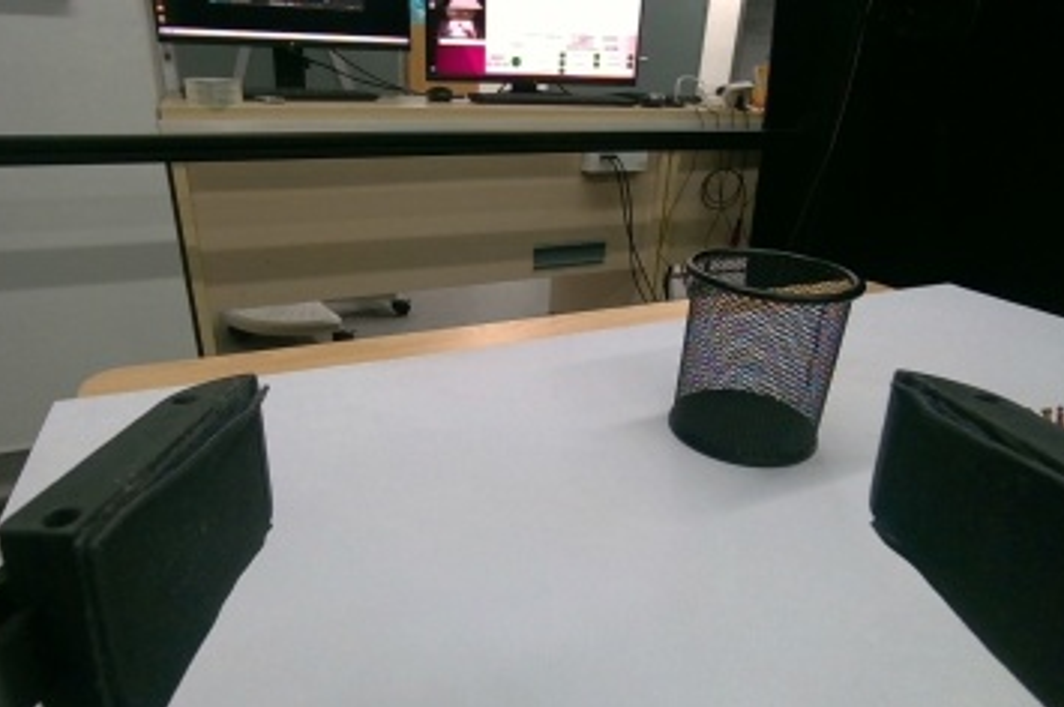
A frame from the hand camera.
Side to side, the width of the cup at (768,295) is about 3 inches.
